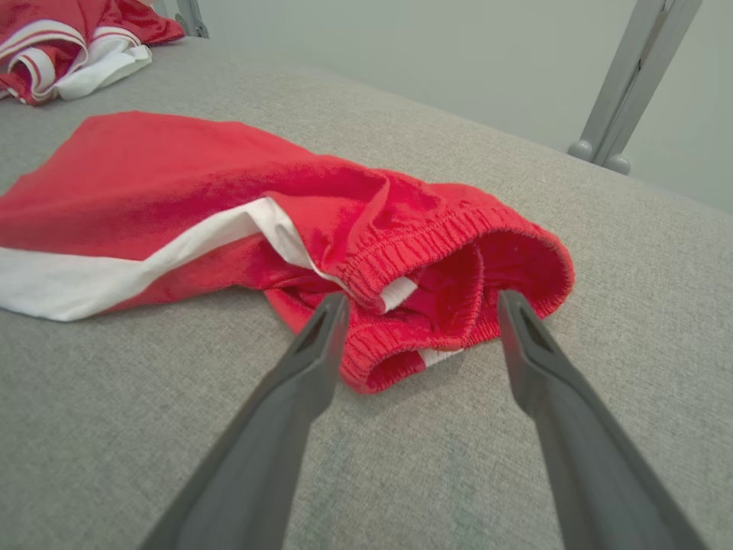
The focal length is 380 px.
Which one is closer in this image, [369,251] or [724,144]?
[369,251]

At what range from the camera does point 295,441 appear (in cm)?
7.4

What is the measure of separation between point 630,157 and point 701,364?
0.542m

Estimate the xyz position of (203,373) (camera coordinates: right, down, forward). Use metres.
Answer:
(-0.074, 0.045, 0.180)

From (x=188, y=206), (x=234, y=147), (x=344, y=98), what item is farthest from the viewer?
(x=344, y=98)

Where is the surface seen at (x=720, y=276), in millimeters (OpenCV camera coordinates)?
(232, 1, 219)

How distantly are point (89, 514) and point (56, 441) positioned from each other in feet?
0.121

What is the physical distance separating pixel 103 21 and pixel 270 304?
413 millimetres

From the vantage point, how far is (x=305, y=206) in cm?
17.4

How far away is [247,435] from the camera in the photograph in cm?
6.8

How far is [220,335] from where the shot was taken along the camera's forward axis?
0.631 feet

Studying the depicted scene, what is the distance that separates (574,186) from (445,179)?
109 millimetres

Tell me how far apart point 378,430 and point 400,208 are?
0.095 metres

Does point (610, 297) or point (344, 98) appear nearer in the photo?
point (610, 297)

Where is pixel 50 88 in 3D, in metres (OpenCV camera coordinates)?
(-0.274, -0.163, 0.345)

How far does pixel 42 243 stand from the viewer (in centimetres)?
20.7

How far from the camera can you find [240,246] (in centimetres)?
18.3

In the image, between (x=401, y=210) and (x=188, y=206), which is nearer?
(x=401, y=210)

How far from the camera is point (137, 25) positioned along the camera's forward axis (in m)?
0.466

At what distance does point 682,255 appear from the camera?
0.231 metres

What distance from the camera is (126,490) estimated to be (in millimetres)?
154

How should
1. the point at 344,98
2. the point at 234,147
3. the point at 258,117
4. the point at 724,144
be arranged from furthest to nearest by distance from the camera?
the point at 724,144 → the point at 344,98 → the point at 258,117 → the point at 234,147

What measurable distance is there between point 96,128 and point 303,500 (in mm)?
257
